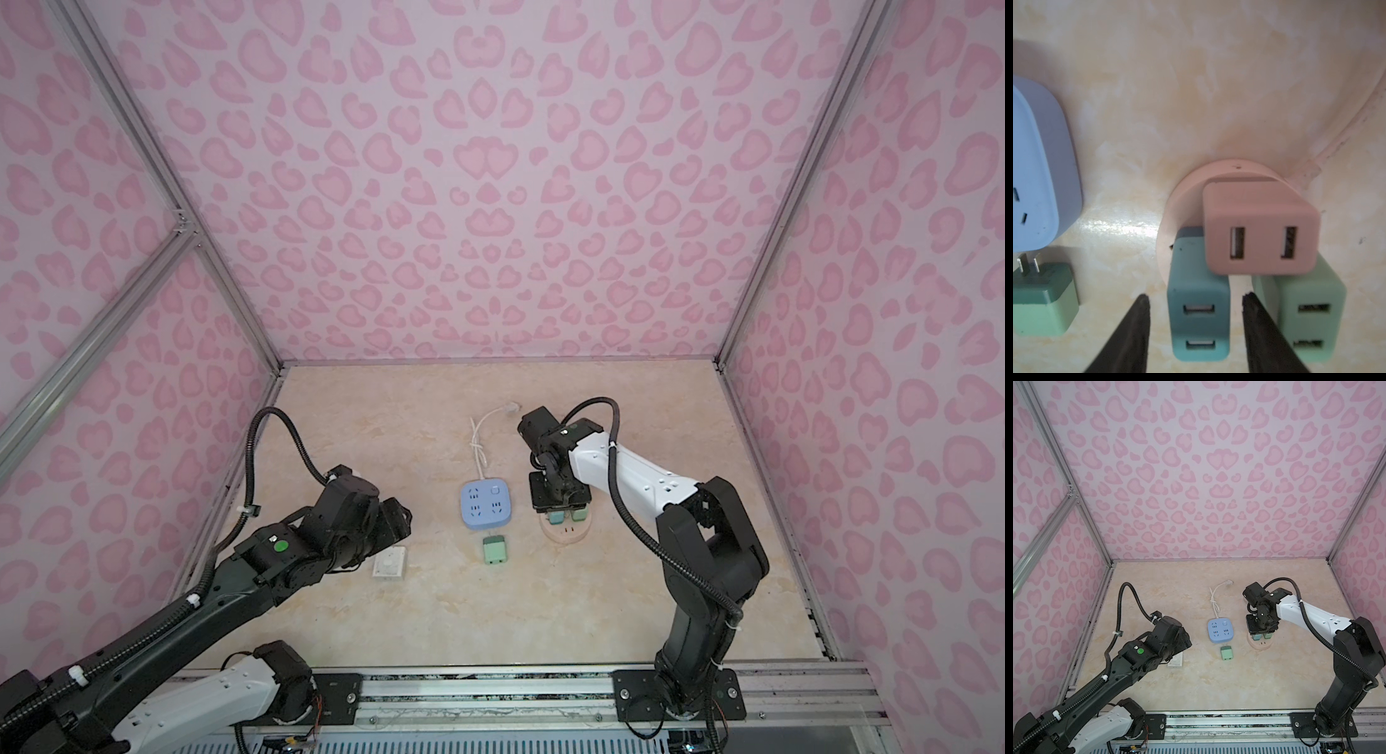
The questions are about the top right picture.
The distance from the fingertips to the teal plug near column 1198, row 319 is 1.0 centimeters.
